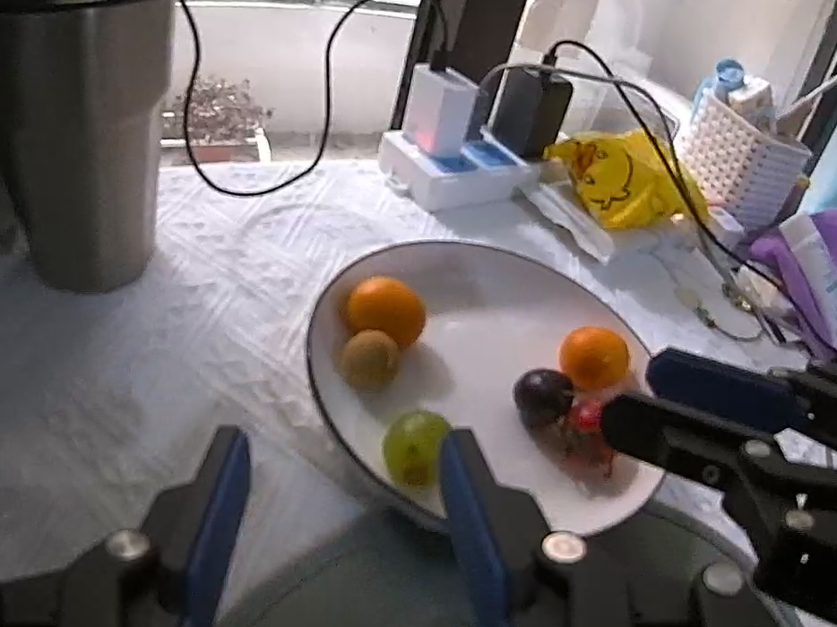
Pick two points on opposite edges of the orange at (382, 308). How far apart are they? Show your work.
Actual span ~ 3.7 cm
Endpoints: (347, 298), (425, 321)
Span in the image = sqrt((425 - 347)**2 + (321 - 298)**2) = 81 px
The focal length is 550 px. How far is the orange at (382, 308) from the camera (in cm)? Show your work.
Depth = focal length * actual span / span in the image = 550 * 3.7 / 81 = 25.1 cm
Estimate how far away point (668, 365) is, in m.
0.158
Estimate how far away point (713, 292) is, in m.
0.356
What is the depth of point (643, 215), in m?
0.350
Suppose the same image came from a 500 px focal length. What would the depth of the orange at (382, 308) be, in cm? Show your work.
Depth = focal length * actual span / span in the image = 500 * 3.7 / 81 = 22.8 cm
